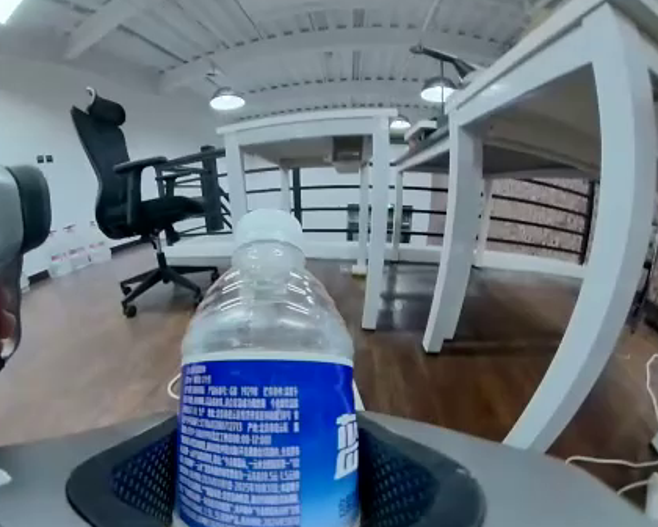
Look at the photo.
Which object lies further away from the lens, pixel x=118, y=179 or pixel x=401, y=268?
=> pixel x=401, y=268
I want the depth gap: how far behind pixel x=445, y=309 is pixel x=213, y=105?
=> 2.34 m
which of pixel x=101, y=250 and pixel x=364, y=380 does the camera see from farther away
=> pixel x=101, y=250
